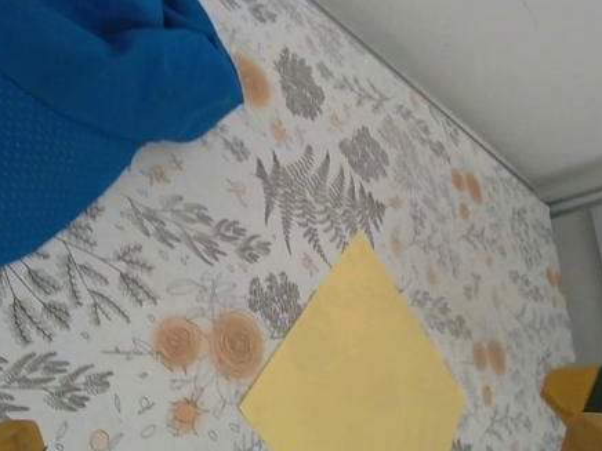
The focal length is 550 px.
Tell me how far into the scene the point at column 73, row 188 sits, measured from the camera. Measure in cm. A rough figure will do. 26 cm.
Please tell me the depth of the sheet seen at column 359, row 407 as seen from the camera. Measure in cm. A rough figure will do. 39 cm.
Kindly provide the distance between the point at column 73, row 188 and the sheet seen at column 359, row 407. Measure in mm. 249 mm.
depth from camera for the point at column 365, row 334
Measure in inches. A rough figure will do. 16 in.
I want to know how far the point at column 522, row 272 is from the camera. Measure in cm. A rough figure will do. 70 cm.
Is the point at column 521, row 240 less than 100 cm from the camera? Yes.
